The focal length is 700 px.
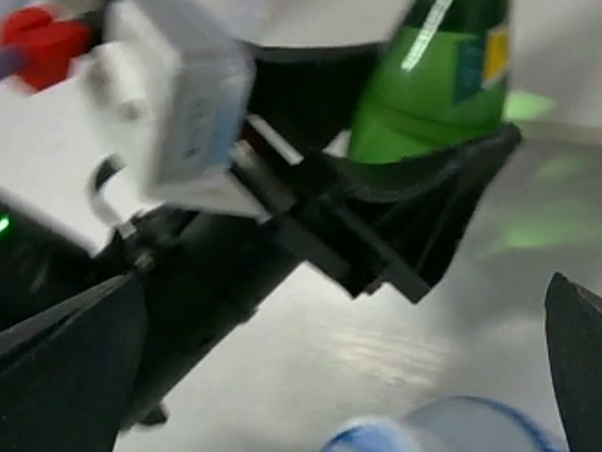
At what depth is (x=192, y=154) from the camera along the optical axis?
207 mm

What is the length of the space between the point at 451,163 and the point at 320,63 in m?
0.078

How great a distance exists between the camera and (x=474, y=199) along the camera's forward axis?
29.7cm

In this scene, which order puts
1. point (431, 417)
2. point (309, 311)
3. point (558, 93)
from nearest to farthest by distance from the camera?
point (431, 417) < point (558, 93) < point (309, 311)

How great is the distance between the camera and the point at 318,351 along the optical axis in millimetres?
413

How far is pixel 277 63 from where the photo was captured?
295 mm

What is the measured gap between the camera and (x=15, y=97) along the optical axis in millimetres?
765

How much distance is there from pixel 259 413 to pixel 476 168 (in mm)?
210

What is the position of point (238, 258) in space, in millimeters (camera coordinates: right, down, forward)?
(-23, 12, 265)

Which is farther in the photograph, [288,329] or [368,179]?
[288,329]

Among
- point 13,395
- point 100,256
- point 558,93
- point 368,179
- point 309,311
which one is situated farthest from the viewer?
point 309,311

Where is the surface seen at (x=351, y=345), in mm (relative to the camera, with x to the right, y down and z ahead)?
(29, 68, 402)

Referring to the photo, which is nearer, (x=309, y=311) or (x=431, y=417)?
(x=431, y=417)

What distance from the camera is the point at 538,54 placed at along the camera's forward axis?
340 mm

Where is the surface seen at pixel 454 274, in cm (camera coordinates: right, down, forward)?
(8.5, 2.7, 38.6)

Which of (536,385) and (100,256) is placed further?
(536,385)

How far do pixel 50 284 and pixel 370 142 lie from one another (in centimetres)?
14.3

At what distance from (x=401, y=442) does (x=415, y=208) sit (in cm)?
14.3

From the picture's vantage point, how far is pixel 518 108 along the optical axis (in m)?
0.332

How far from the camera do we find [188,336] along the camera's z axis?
27.1 centimetres

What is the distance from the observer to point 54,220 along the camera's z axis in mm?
621

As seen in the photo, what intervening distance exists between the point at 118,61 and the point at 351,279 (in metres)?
0.132

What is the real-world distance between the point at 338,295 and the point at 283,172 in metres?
0.187
